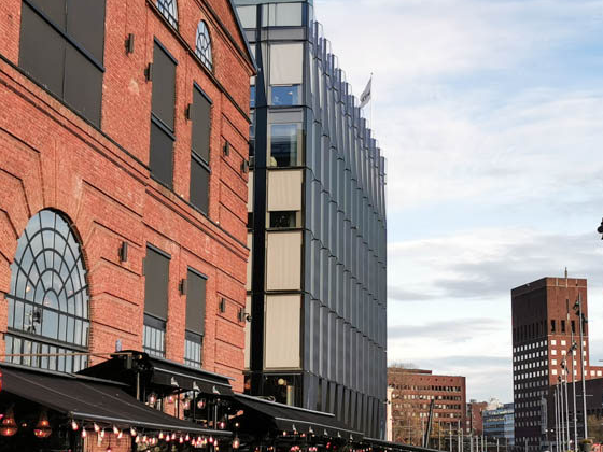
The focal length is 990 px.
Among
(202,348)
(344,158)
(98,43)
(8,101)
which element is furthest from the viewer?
(344,158)

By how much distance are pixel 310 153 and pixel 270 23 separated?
23.0 feet

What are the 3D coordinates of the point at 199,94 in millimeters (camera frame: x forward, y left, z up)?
(31980, 3189, 4157)

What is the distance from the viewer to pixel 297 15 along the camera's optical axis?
5114cm

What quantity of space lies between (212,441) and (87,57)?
9.49 meters

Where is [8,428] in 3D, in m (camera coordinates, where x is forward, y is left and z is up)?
(16.09, 4.66, -3.25)

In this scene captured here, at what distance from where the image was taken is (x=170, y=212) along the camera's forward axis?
29.0 metres

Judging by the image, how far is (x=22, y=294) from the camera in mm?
20322

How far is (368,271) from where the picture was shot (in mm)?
65796

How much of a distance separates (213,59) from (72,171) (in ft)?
39.9

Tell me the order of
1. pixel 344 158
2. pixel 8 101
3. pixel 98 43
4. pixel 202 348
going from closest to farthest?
pixel 8 101 < pixel 98 43 < pixel 202 348 < pixel 344 158

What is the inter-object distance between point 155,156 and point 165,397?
22.1 feet

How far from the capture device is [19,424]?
1694cm

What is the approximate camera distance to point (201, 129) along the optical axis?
3220 cm

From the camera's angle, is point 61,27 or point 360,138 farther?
point 360,138

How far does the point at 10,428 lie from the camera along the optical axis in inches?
633

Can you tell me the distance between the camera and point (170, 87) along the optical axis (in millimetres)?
29367

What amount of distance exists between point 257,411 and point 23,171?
34.6ft

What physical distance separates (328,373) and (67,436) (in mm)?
33435

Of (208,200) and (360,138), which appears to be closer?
(208,200)

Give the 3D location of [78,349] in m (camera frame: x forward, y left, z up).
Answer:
(22.74, 5.03, -2.80)

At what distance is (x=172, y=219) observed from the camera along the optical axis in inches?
1148

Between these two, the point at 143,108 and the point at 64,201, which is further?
the point at 143,108
